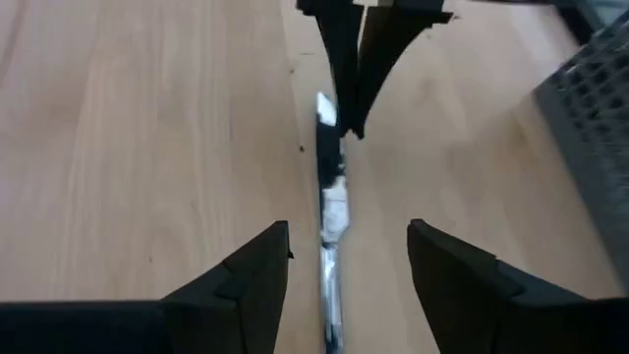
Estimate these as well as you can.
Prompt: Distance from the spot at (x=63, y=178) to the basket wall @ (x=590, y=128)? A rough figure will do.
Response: 35 cm.

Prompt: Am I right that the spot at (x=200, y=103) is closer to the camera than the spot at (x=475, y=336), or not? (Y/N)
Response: N.

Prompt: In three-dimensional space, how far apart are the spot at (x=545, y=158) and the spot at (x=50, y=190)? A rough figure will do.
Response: 35 cm.

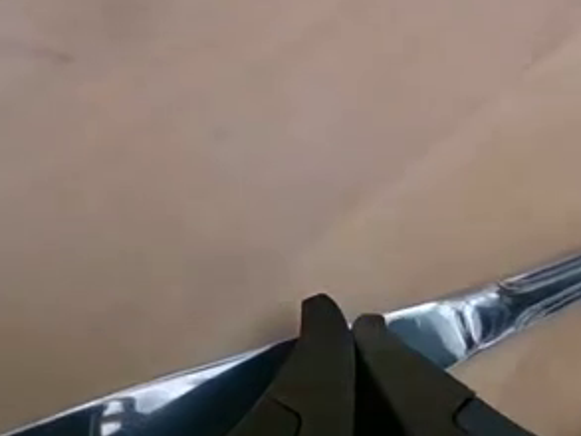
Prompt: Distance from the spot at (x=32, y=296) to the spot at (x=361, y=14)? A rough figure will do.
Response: 8 cm.

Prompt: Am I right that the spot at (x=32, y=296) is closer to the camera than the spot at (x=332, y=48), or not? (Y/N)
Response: Y.

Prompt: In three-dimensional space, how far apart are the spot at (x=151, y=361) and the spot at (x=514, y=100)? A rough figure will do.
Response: 10 cm.

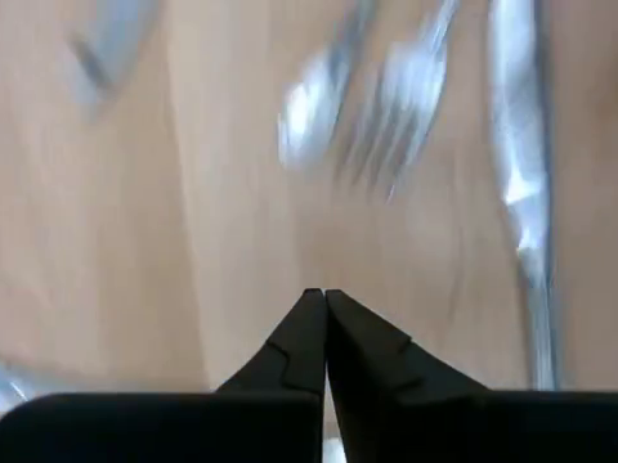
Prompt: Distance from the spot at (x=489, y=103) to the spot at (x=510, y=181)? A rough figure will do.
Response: 3 cm.

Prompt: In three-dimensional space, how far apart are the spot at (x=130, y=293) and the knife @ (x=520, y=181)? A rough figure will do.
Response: 18 cm.

